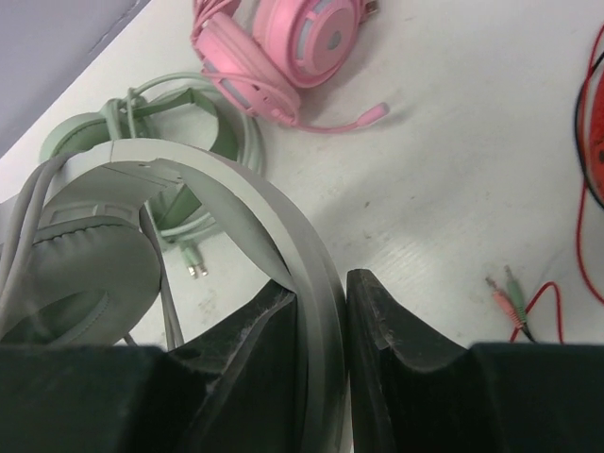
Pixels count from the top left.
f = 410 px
What's the z-distance of the surface at [271, 98] from the camera?
A. 68.5 cm
B. 17.6 cm
C. 34.8 cm
C.
How far is the surface at [47, 148] from me, looking through this camera?
A. 62.5 cm
B. 41.4 cm
B.
How far away does the surface at [347, 229] sit from the point where this was shot?
A. 69.4 cm
B. 21.8 cm
C. 38.9 cm
D. 12.2 cm
C.
The surface at [507, 231]: more than 20 cm from the lens or not?
A. Yes
B. No
A.
How far does the camera sit from the surface at [273, 107]?
A. 35.4 cm
B. 17.7 cm
A.
Can you tell if the surface at [420, 162] is closer to the camera than the surface at [189, 105]?
A. No
B. Yes
B.
